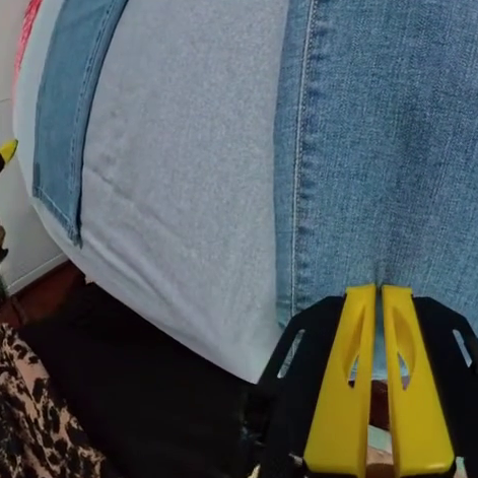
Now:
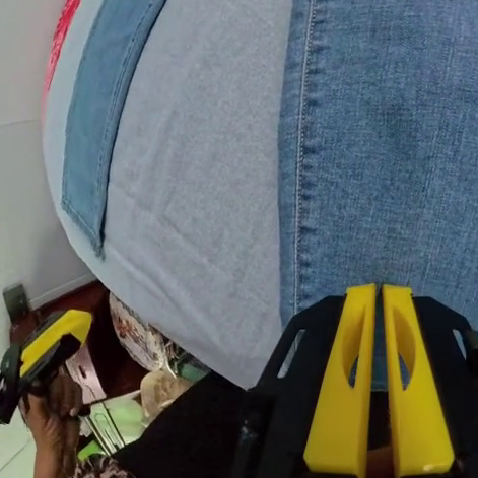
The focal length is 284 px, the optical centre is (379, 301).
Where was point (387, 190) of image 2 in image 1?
[393, 193]
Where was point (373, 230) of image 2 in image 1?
[377, 233]
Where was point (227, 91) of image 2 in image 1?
[215, 72]
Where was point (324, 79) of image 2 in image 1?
[328, 67]
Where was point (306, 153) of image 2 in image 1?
[306, 149]
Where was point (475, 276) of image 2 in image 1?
[475, 282]
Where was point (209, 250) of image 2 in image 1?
[197, 243]
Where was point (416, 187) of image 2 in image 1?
[424, 192]
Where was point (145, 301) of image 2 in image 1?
[127, 290]
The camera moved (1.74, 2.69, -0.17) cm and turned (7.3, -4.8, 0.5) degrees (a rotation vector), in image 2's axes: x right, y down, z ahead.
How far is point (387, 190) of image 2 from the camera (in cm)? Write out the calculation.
Same point in image 1: (393, 193)
Lens distortion: small
With the camera's turn undone = (393, 193) rotated by (-7.3, 4.8, -0.5) degrees = (415, 232)
Shift in y = 232 - 190 = 42 px
Pixels from centre = 232 - 301 = -69 px
Depth = (focal length · move down - pixels from centre · move ahead) / shift = (284 · 2.69 - (-69) · (-0.17)) / 42 = (763.96 - 11.73) / 42 = 752.23 / 42 = 17.9 cm
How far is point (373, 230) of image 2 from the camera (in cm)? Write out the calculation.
Same point in image 1: (377, 233)
Lens distortion: small
With the camera's turn undone = (377, 233) rotated by (-7.3, 4.8, -0.5) degrees = (400, 270)
Shift in y = 270 - 230 = 40 px
Pixels from centre = 270 - 301 = -31 px
Depth = (focal length · move down - pixels from centre · move ahead) / shift = (284 · 2.69 - (-31) · (-0.17)) / 40 = (763.96 - 5.27) / 40 = 758.69 / 40 = 19.0 cm
